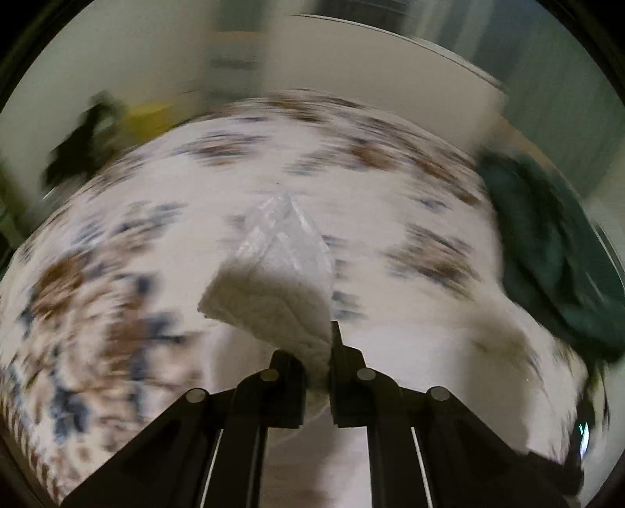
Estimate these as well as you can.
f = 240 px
floral bedspread in view = Yes
